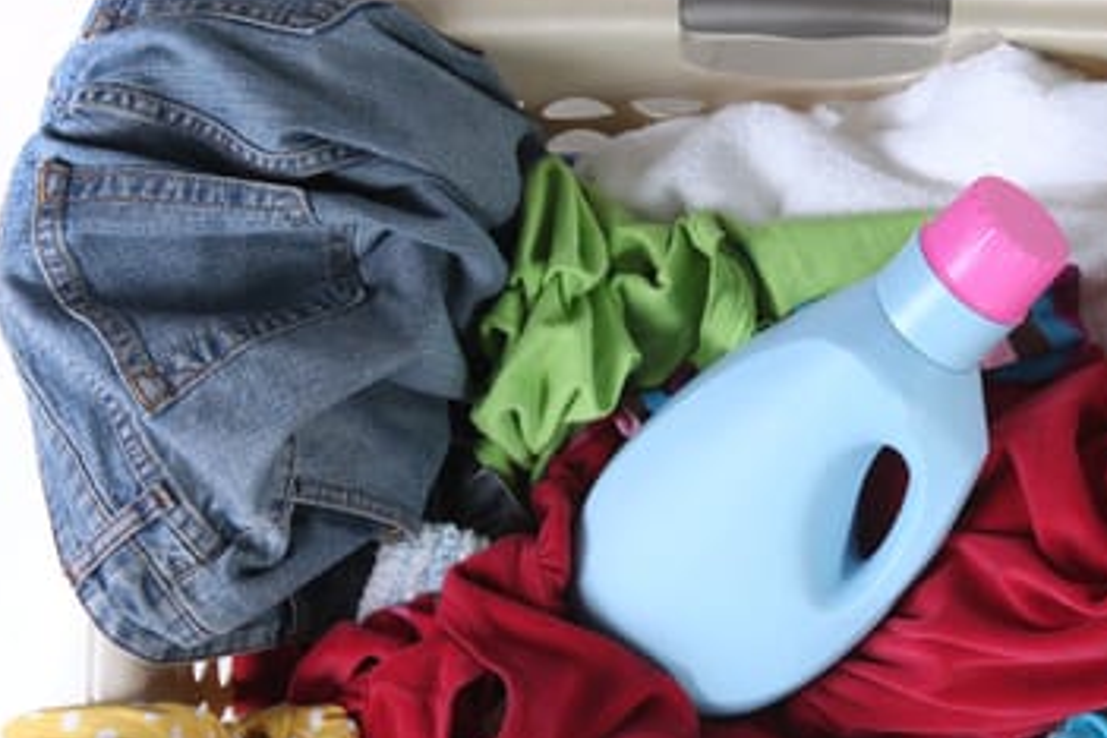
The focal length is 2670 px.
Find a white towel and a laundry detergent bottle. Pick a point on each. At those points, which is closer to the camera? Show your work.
White towel: pixel (1007, 127), depth ~ 118.9 cm
Laundry detergent bottle: pixel (805, 455), depth ~ 105.8 cm
Compare the depths: 105.8 < 118.9
Closer: laundry detergent bottle
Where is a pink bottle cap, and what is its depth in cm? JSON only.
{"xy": [995, 247], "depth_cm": 100.2}
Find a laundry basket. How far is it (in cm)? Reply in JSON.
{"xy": [818, 64], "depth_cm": 122.1}
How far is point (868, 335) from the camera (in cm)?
103.4
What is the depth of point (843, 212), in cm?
119.2
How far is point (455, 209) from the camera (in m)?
1.11
